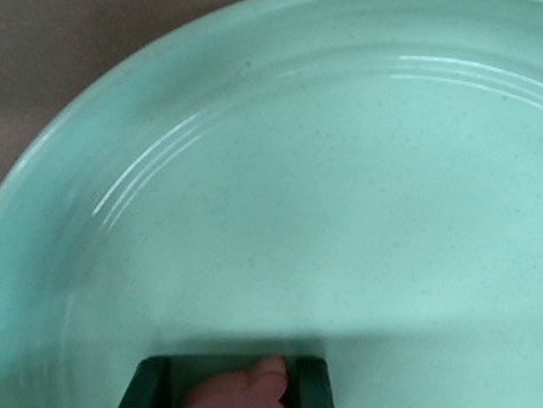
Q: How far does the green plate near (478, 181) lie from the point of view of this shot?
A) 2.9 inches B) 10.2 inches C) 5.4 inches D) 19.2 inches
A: C) 5.4 inches
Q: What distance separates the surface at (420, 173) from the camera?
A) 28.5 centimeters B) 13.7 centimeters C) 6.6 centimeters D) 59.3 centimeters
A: B) 13.7 centimeters
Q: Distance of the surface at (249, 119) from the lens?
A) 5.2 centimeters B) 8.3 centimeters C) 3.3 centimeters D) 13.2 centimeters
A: D) 13.2 centimeters
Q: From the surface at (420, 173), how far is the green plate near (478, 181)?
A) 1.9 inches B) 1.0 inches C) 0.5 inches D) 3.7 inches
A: C) 0.5 inches
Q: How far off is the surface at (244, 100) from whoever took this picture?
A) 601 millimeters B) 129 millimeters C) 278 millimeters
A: B) 129 millimeters
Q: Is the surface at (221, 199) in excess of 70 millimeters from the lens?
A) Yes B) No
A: A) Yes
